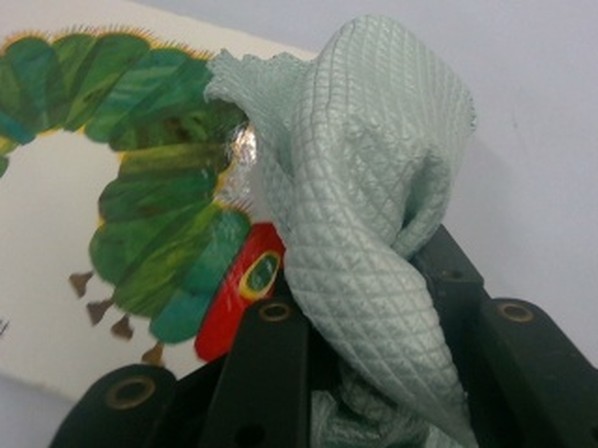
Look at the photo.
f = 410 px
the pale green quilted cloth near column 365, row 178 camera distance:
0.08 m.
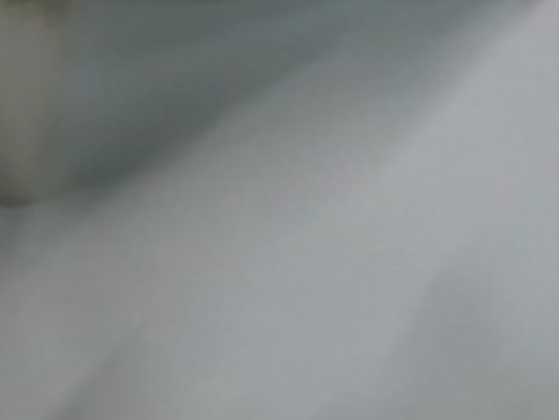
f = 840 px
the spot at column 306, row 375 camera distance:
0.13 m.
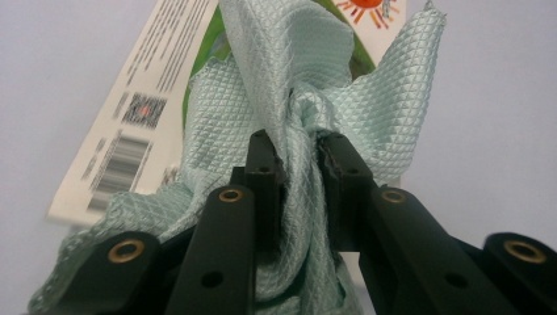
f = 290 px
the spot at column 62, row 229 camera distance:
0.11 m.
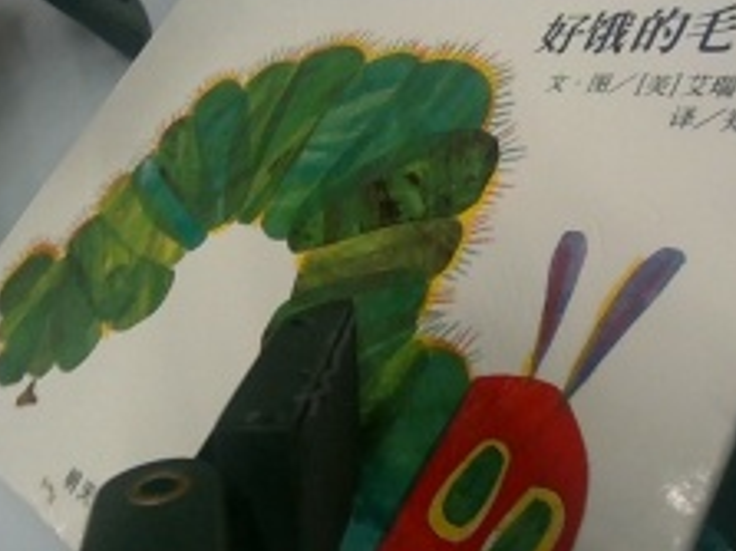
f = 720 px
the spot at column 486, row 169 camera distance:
0.11 m.
